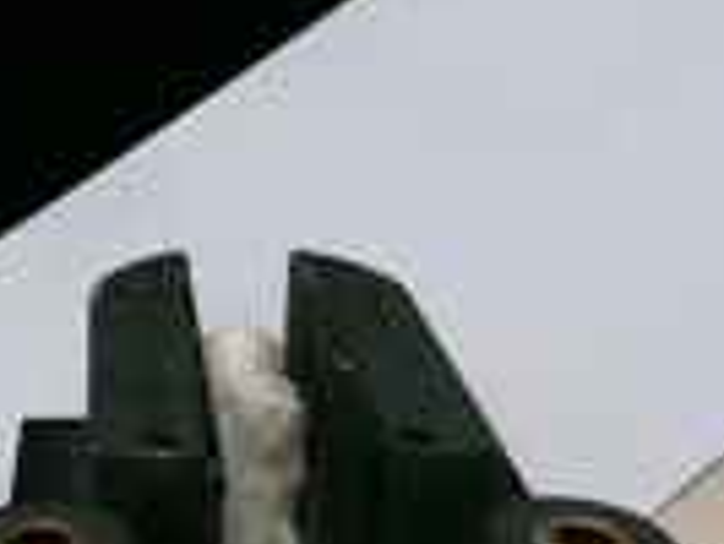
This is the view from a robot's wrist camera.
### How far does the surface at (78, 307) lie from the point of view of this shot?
42.3 cm

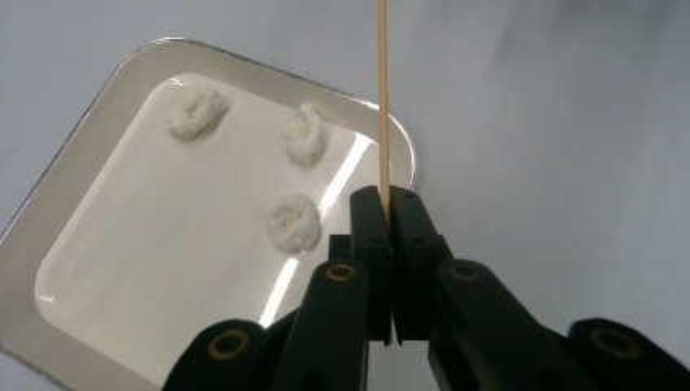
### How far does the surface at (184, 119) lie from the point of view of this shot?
16.3 cm

